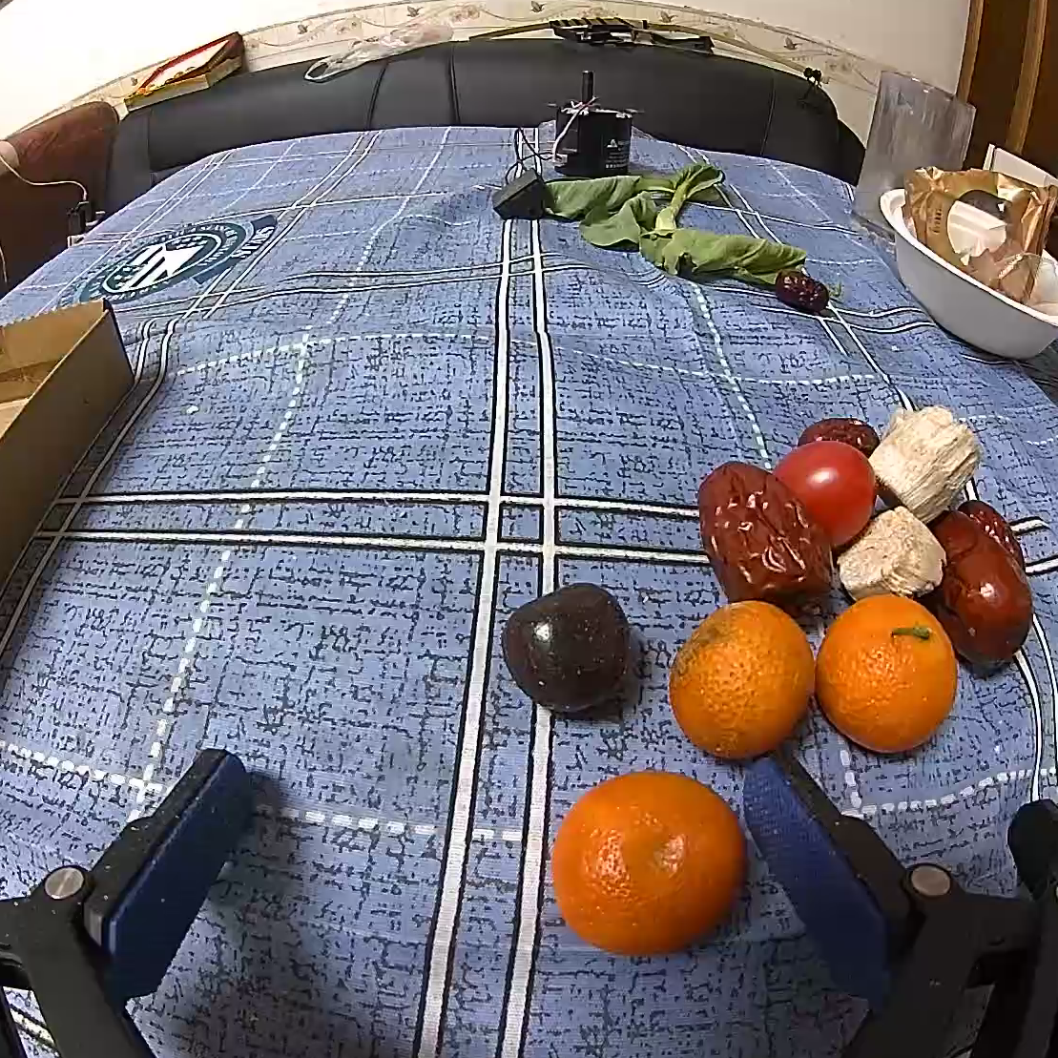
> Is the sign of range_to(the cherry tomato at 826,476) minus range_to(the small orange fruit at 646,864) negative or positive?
positive
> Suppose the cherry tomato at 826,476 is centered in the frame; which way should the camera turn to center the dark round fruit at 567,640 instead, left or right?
left
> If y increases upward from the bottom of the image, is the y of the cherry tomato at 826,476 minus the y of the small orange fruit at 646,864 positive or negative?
positive
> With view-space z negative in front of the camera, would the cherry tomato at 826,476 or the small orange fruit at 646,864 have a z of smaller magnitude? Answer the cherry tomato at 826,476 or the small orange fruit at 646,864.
the small orange fruit
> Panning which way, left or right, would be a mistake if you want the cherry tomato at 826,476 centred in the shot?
left
